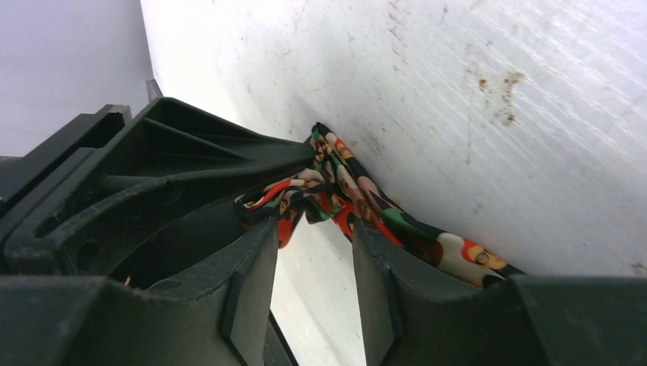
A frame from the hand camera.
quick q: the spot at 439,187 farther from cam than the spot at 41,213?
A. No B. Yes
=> B
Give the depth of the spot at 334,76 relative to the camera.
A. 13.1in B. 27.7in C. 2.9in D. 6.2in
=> D
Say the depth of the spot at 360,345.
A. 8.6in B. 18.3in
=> A
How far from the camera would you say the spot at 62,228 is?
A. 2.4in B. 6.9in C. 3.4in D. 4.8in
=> C
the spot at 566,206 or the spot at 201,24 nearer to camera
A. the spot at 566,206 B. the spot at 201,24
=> A
